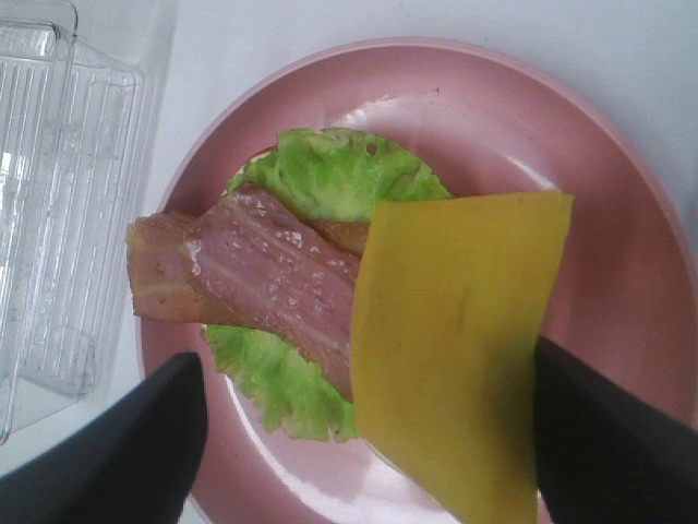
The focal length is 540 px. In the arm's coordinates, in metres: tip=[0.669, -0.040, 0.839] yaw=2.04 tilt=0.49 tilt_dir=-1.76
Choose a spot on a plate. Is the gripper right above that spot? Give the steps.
Plate: at (495, 126)
Going straight down, the gripper lands at: (443, 303)
Error right in the picture ≈ 0.019 m
Error up in the picture ≈ 0.068 m
Picture right, in the arm's axes = (cos(yaw), sin(yaw)) = (cos(2.04), sin(2.04)) = (-0.452, 0.892)
Picture up, in the arm's axes = (-sin(yaw), cos(yaw)) = (-0.892, -0.452)
Move = error right × picture right + error up × picture up = 0.019 × (-0.452, 0.892) + 0.068 × (-0.892, -0.452) = (-0.069, -0.014) m
New position = tip + move = (0.669, -0.040) + (-0.069, -0.014) = (0.600, -0.054) m
Distance to move = √((-0.069)² + (-0.014)²) = 0.070 m
Lined up (within 0.02 m)? 0.070 ≥ 0.02, so no
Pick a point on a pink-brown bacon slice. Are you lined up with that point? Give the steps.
Pink-brown bacon slice: at (260, 261)
Going straight down, the gripper lands at: (443, 303)
Error right in the picture ≈ -0.065 m
Error up in the picture ≈ 0.016 m
Picture right, in the arm's axes = (cos(yaw), sin(yaw)) = (cos(2.04), sin(2.04)) = (-0.452, 0.892)
Picture up, in the arm's axes = (-sin(yaw), cos(yaw)) = (-0.892, -0.452)
Move = error right × picture right + error up × picture up = -0.065 × (-0.452, 0.892) + 0.016 × (-0.892, -0.452) = (0.015, -0.065) m
New position = tip + move = (0.669, -0.040) + (0.015, -0.065) = (0.684, -0.105) m
Distance to move = √(0.015² + (-0.065)²) = 0.067 m
Lined up (within 0.02 m)? 0.067 ≥ 0.02, so no
